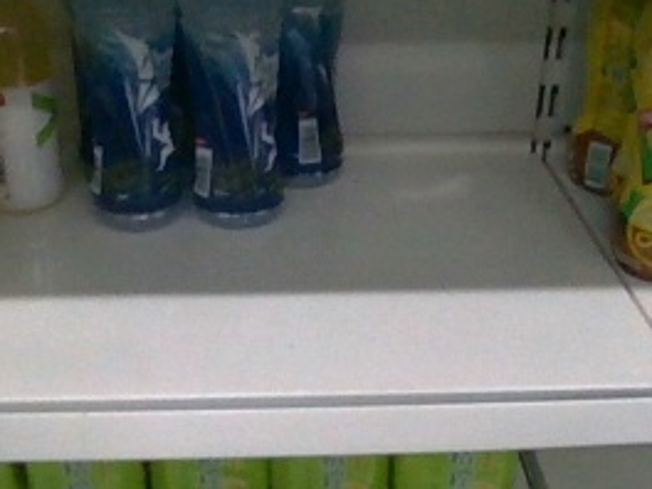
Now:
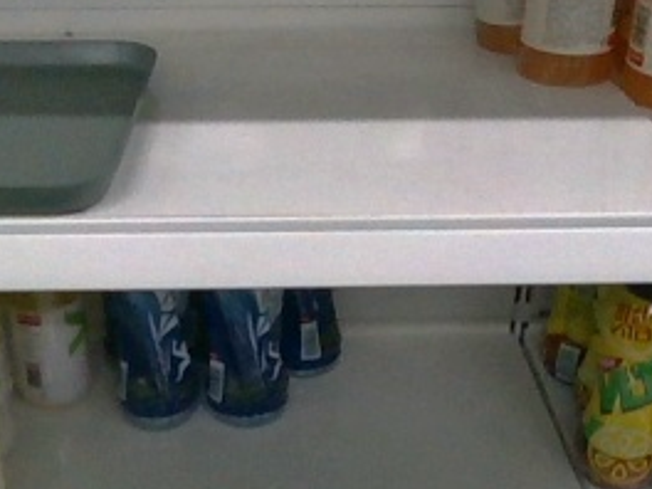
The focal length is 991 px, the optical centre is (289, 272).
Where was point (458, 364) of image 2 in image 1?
[474, 176]
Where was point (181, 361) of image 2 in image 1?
[163, 147]
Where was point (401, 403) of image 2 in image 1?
[412, 208]
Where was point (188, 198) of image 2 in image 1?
out of view
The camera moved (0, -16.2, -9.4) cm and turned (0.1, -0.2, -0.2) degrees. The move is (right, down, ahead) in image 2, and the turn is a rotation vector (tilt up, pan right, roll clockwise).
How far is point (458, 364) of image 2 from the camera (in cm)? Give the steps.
Match in image 1: (474, 176)
Lens distortion: small
Corrected for the turn = (474, 176) rotated by (-0.1, 0.2, 0.2) degrees = (478, 178)
Parallax in y = 178 - 364 = -186 px
Pixels from centre = 178 - 272 = -94 px
Depth = (focal length * move down - pixels from centre * move ahead) / parallax = (991 * (-16.2) - (-94) * (-9.4)) / (-186) = (-16054.2 - 883.6) / (-186) = -16937.8 / (-186) = 91.1 cm
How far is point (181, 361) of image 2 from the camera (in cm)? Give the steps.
Match in image 1: (163, 147)
Lens distortion: small
Corrected for the turn = (163, 147) rotated by (-0.1, 0.2, 0.2) degrees = (167, 148)
Parallax in y = 148 - 361 = -213 px
Pixels from centre = 148 - 272 = -124 px
Depth = (focal length * move down - pixels from centre * move ahead) / parallax = (991 * (-16.2) - (-124) * (-9.4)) / (-213) = (-16054.2 - 1165.6) / (-213) = -17219.8 / (-213) = 80.8 cm
